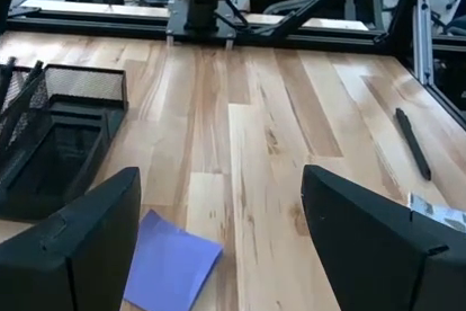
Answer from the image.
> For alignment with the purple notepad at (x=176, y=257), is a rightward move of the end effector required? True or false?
false
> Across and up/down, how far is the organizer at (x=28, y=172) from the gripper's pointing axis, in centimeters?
17.4 centimeters left; 11.3 centimeters down
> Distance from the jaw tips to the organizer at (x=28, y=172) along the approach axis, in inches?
8.7 inches
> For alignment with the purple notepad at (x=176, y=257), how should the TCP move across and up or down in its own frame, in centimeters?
2.7 centimeters left; 16.0 centimeters down
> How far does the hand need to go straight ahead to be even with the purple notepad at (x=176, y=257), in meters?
0.156 meters
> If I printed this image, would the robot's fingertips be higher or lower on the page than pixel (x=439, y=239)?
higher
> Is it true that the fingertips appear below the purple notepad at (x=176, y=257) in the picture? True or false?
false
